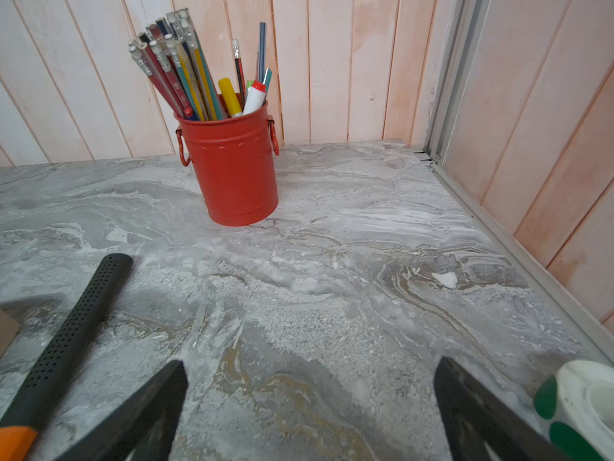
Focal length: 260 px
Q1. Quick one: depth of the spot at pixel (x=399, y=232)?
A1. 29 cm.

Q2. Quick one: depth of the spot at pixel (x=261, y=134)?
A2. 27 cm.

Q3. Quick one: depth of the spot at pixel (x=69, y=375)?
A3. 19 cm.

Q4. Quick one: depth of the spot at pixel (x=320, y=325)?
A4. 21 cm.

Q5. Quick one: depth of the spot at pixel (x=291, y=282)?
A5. 25 cm.

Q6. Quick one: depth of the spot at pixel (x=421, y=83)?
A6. 42 cm.

